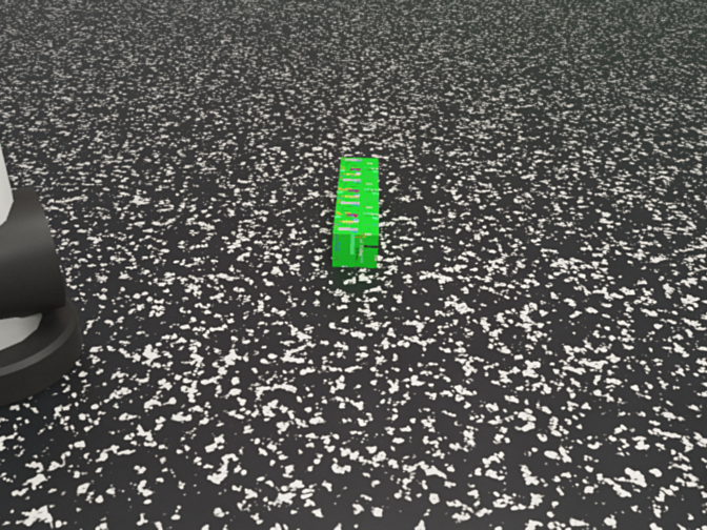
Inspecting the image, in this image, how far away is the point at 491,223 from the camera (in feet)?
2.677

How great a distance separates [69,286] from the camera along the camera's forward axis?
679 millimetres

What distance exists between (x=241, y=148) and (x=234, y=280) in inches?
13.47

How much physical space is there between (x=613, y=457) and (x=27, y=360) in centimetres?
43.1

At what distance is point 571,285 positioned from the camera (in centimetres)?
70.7

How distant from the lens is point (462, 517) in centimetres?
46.1

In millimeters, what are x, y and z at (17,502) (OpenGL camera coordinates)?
(-217, -153, -460)

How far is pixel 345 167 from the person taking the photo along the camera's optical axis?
0.842 m

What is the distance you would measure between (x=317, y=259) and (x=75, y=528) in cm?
36.5

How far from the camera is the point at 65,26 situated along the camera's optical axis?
1576 mm

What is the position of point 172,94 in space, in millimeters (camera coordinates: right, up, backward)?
(-301, 284, -1187)

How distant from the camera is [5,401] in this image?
0.530m

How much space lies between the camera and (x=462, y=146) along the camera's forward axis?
3.334ft

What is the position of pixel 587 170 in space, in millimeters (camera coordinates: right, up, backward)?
(308, 124, -953)

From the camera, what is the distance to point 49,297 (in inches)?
20.95
